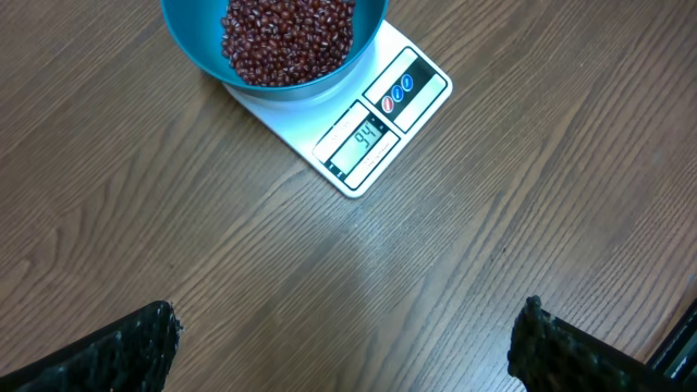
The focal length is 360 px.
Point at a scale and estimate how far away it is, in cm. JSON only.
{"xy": [346, 126], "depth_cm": 32.7}
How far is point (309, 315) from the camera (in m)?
0.33
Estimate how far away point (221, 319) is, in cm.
32.2
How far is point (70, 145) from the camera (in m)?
0.34
